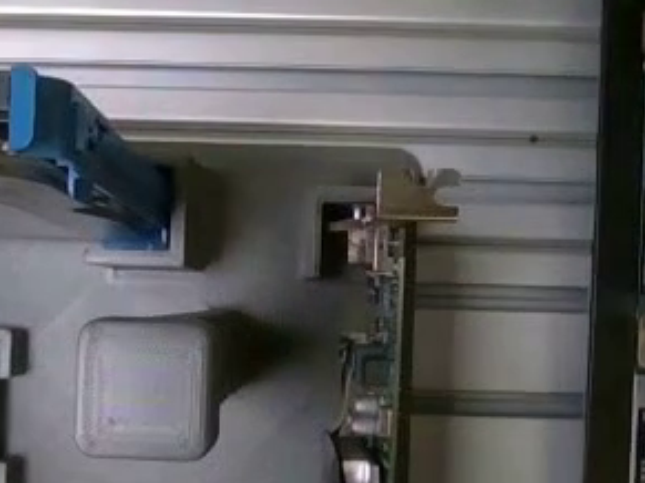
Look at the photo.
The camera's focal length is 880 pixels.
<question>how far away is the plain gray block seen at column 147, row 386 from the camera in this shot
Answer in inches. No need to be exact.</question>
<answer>7 in</answer>
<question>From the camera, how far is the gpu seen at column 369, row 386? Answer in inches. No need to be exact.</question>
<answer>10 in</answer>
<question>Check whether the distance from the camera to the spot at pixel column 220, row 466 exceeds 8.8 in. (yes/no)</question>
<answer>yes</answer>
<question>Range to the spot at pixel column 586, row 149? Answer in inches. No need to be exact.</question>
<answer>13 in</answer>
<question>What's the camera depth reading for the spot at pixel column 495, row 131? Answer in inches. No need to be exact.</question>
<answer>13 in</answer>
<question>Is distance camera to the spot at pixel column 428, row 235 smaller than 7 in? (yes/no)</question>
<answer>no</answer>
